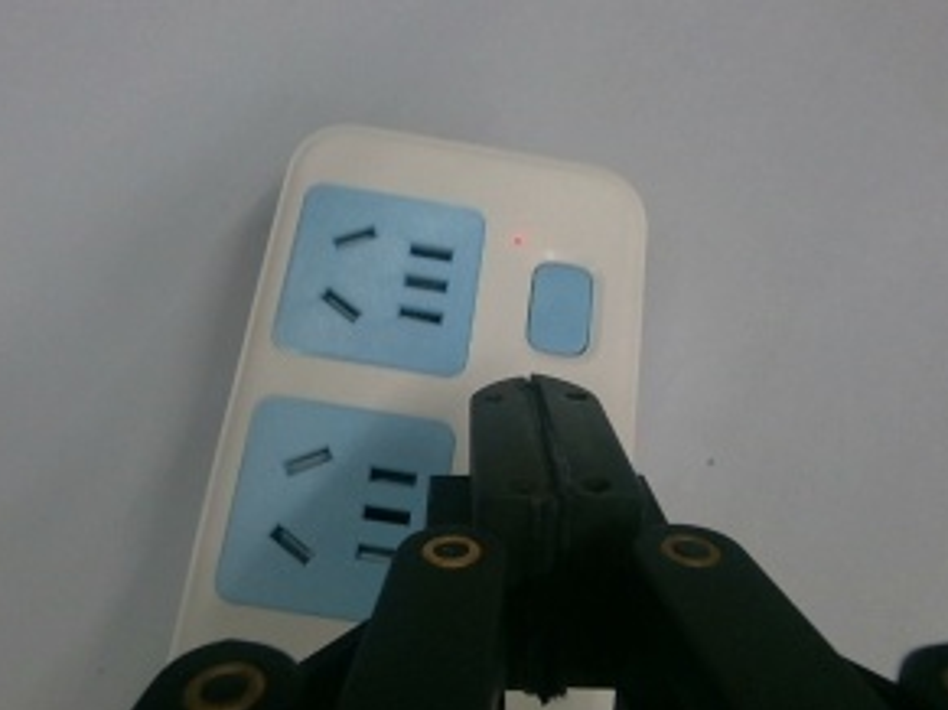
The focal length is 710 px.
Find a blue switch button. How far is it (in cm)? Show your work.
Location: (561, 304)
Endpoints: (560, 265), (560, 356)
Apparent size = 356 - 265 = 91 px
True size ≈ 1.8 cm
Distance from the camera = focal length * true size / apparent size = 710 * 1.8 / 91 = 14.0 cm
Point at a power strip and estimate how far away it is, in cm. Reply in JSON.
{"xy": [425, 343], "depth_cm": 12.5}
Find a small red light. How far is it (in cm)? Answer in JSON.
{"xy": [519, 239], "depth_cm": 13.3}
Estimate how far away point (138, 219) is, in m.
0.16
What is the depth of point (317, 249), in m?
0.13
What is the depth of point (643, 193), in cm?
17.4
